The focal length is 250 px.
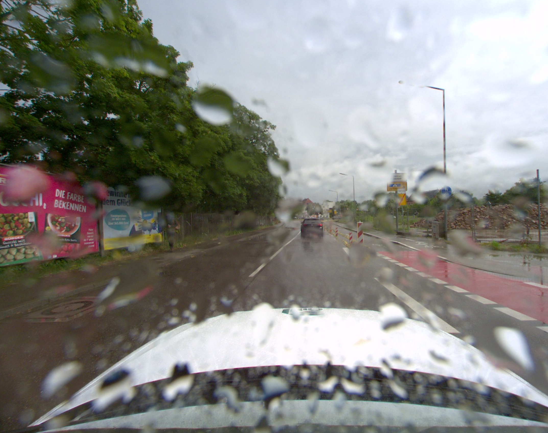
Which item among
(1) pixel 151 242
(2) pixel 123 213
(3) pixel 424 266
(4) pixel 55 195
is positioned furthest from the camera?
(1) pixel 151 242

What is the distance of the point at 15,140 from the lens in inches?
366

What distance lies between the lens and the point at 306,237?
18.7m

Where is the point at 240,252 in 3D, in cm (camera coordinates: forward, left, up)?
(1187, 151, -166)

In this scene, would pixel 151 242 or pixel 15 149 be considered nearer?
pixel 15 149

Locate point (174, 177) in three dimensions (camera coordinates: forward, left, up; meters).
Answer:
(10.08, 3.79, 1.48)

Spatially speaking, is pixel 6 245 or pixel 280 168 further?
pixel 280 168

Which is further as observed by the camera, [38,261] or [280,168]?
[280,168]

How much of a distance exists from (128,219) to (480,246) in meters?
15.8

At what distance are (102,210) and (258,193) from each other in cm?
1847

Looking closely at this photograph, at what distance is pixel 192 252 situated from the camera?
12.1m

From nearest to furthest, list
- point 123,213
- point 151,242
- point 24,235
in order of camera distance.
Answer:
point 24,235, point 123,213, point 151,242

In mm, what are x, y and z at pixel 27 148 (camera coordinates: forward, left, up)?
(9533, 8483, 2346)

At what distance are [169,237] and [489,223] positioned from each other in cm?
2624

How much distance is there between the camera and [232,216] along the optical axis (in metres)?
25.8

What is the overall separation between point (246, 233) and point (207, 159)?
14425 mm

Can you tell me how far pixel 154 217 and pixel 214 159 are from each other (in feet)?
14.3

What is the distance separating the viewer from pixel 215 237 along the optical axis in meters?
19.3

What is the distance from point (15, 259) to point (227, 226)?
1478 centimetres

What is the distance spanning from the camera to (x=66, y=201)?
899cm

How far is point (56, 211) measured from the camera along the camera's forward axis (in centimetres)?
863

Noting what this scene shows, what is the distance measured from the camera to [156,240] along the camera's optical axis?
13.4 metres

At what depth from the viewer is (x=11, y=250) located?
24.2 ft
